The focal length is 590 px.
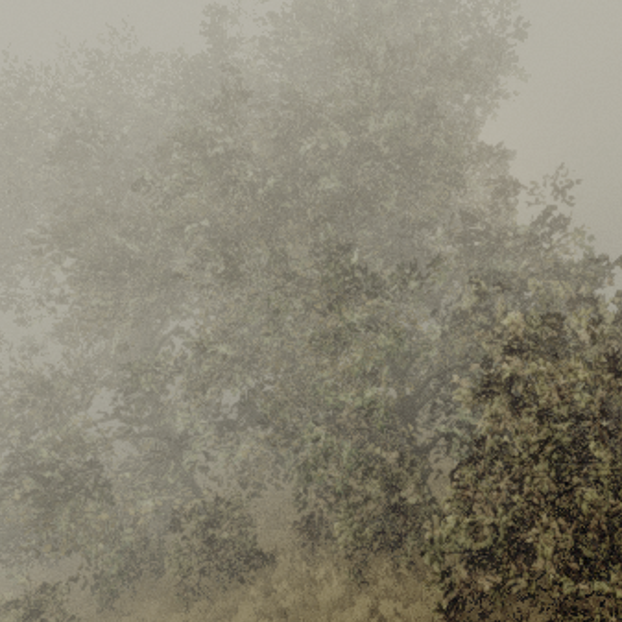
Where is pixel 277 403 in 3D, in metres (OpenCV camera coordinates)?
(-0.68, 2.08, 15.09)

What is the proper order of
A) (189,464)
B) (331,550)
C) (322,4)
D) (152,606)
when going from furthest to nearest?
(189,464) > (152,606) > (331,550) > (322,4)

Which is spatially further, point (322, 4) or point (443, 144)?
point (322, 4)

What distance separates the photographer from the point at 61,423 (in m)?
19.7

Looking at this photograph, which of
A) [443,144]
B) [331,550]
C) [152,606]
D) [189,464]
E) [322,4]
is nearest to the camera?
[443,144]

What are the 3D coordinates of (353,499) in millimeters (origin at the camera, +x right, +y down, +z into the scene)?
(1069, 4056, 14061)

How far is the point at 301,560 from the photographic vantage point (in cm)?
1538

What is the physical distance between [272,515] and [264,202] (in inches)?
427

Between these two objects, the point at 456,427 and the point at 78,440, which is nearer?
the point at 456,427

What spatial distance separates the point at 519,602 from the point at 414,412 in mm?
6099

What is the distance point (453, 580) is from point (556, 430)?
321 centimetres

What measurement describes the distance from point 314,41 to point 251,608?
1345 cm

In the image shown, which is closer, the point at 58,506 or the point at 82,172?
the point at 58,506

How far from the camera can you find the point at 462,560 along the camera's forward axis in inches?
396

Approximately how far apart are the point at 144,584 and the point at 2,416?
6.80 metres

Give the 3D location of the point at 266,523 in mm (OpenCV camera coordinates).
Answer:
(-1192, 6445, 20390)

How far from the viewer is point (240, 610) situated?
14.5 m

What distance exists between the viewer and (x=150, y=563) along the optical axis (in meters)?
19.8

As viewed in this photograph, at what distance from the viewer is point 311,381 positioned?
54.9ft

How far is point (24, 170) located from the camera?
18175mm

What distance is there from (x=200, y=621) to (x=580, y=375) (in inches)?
460

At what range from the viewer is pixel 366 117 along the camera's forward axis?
1256cm

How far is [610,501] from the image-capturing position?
7.77 metres
